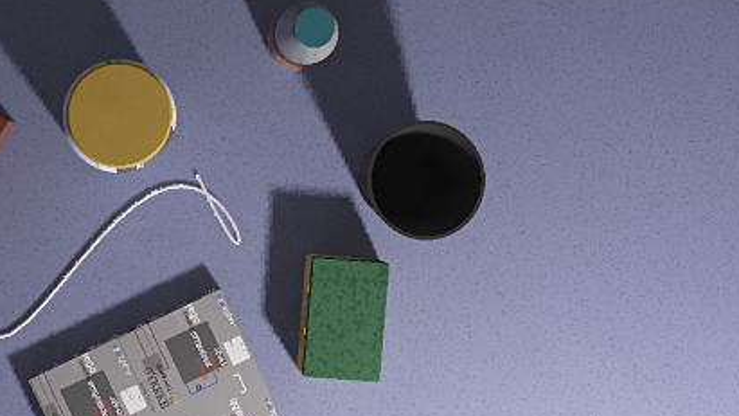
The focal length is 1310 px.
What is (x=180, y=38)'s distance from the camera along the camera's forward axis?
42.05 inches

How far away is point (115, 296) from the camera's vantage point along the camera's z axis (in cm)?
106.5

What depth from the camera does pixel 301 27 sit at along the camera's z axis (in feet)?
3.20

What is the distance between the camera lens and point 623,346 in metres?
1.15

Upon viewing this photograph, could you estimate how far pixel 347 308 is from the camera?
3.496ft

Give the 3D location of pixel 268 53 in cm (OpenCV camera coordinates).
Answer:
(-8.3, -12.8, 107.8)

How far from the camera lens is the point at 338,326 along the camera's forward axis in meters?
1.06

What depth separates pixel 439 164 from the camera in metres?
1.08

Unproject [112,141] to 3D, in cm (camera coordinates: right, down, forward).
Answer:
(-18.7, -4.9, 94.3)

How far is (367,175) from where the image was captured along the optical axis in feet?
3.24
